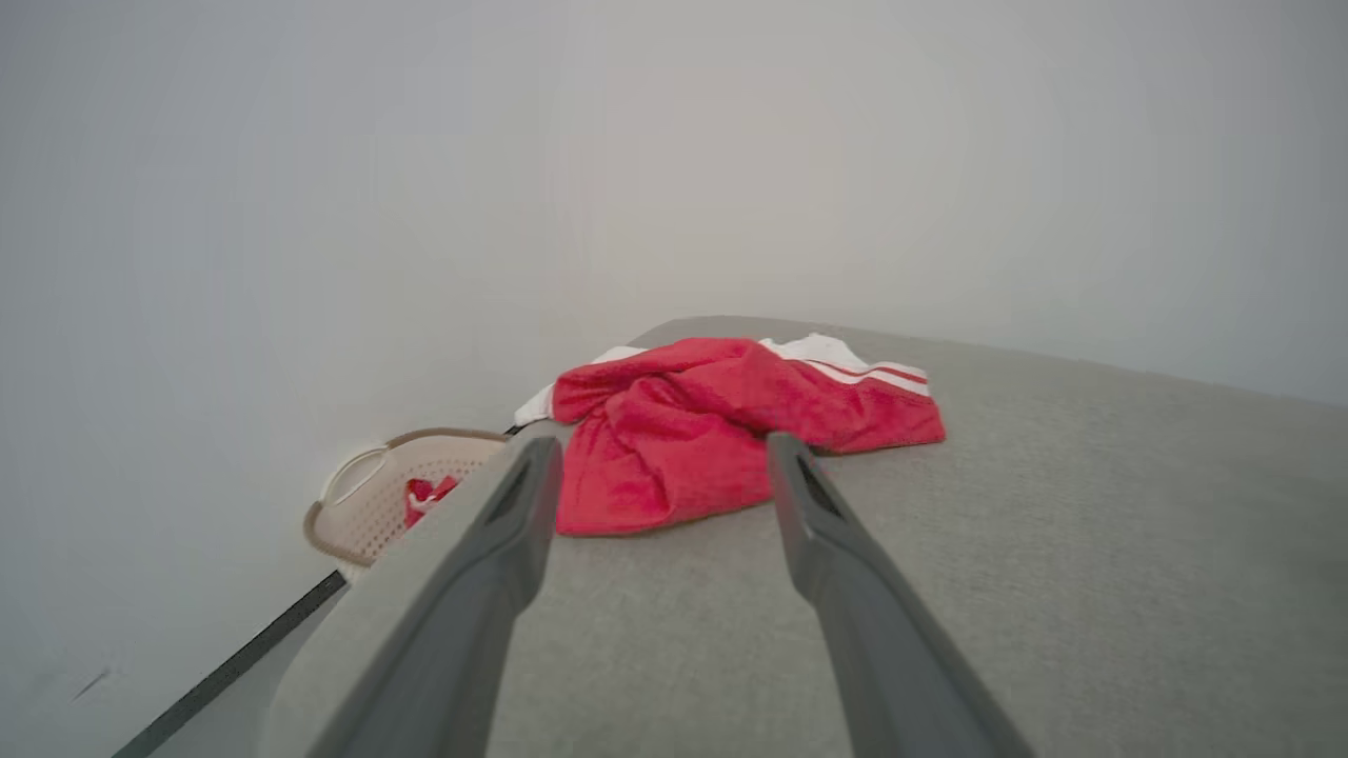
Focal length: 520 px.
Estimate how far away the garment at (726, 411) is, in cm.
32.8
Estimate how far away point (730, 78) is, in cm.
58.6
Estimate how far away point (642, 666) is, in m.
0.231
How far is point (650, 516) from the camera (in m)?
0.283
